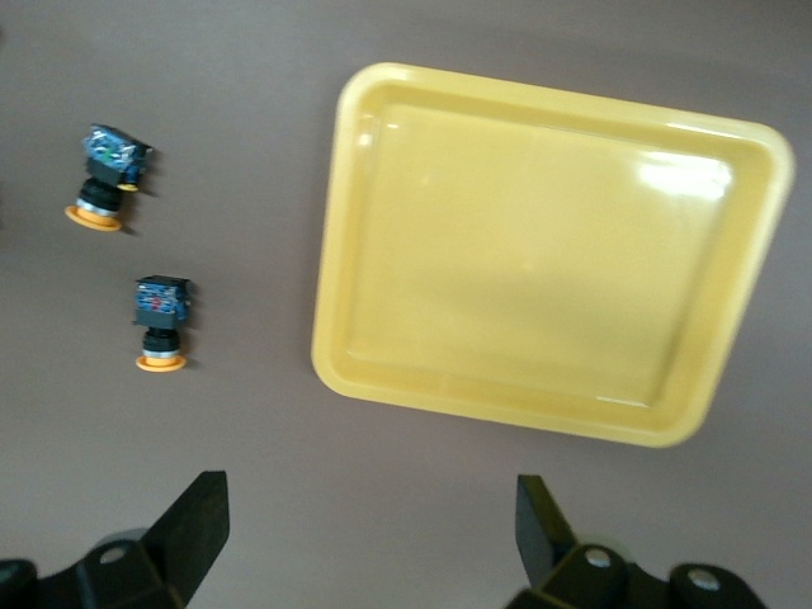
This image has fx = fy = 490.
Let's figure out how wide the yellow tray is. I need it in inches. Roughly is fine. Digits only.

13

Let me know the depth of the yellow tray. I need it in inches. Roughly is fine. Digits only.

17

